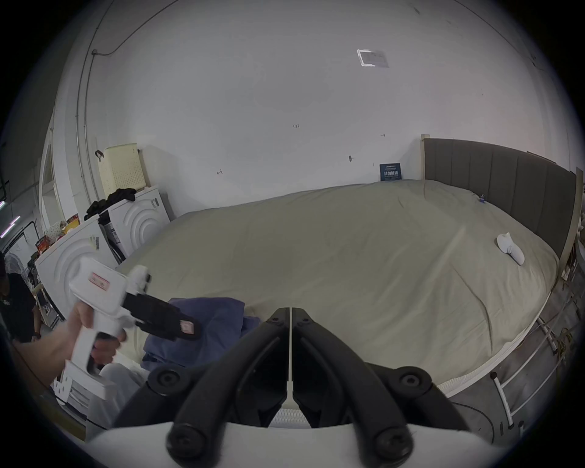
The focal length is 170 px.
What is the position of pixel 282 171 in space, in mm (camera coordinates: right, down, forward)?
(-72, -451, 1183)

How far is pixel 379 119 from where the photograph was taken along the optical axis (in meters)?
0.947

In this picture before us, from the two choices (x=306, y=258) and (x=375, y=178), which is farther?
(x=375, y=178)

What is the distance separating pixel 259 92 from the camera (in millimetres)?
930

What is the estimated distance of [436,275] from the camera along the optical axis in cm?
29.4

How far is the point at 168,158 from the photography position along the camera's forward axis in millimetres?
1168

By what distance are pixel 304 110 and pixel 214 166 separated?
0.785 metres

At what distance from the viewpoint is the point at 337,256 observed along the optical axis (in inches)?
17.37

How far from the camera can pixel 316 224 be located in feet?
2.096

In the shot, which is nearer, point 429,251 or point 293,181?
point 429,251

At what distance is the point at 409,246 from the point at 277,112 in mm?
1131

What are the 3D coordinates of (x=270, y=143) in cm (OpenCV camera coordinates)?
(-15.3, -63.2, 110.1)

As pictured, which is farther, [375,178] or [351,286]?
[375,178]

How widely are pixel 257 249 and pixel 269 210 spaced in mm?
386

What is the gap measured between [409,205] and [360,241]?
1.191 ft

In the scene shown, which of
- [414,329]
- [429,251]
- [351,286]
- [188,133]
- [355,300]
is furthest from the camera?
[188,133]

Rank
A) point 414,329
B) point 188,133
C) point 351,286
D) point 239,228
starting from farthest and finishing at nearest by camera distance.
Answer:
point 188,133 → point 239,228 → point 351,286 → point 414,329

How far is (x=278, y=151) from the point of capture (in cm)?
112.4

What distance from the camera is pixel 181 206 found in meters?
1.368

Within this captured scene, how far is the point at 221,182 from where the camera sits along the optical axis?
4.095 ft

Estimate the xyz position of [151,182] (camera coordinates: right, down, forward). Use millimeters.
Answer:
(-1371, -503, 1274)

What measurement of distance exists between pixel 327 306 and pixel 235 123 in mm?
1281

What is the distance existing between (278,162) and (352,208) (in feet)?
2.294
